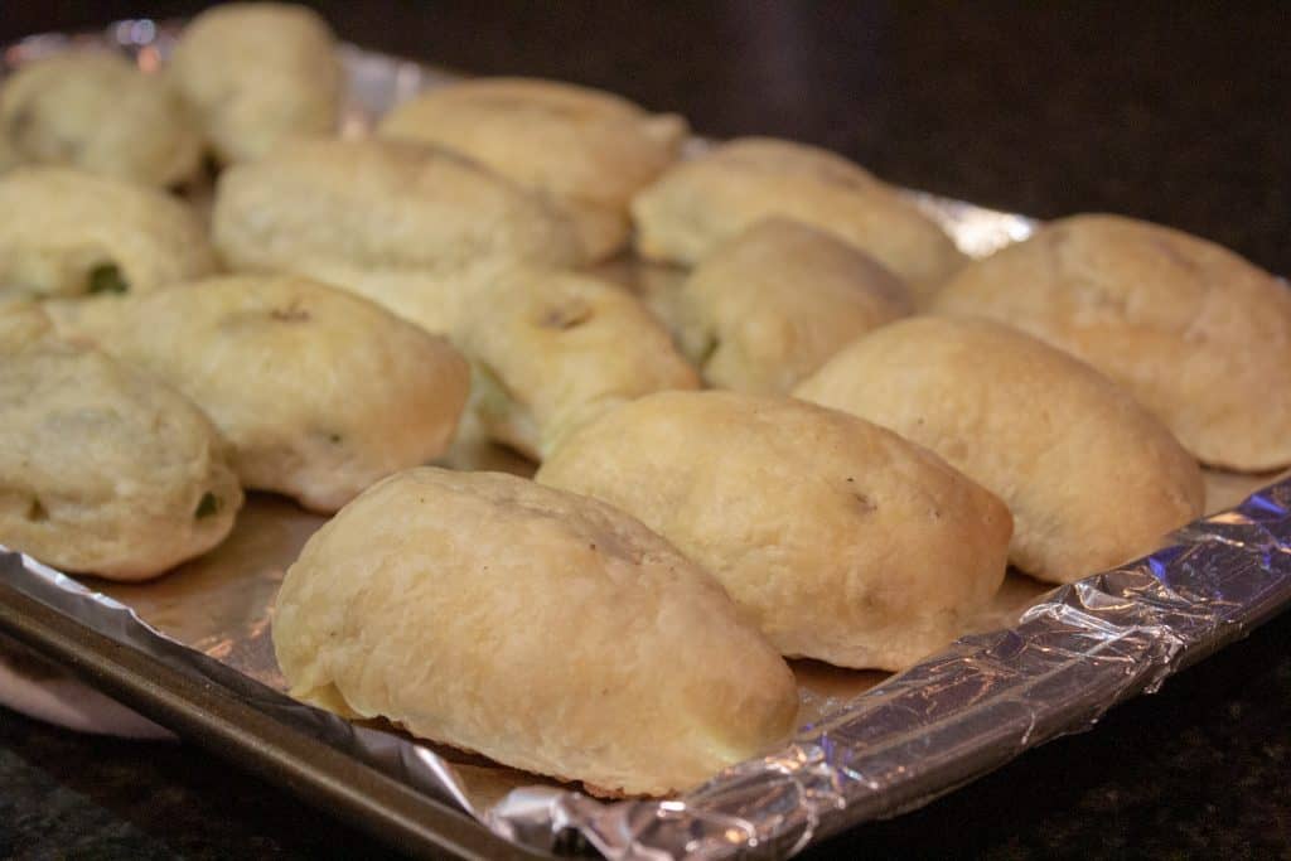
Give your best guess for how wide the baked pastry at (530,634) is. 5.2 cm
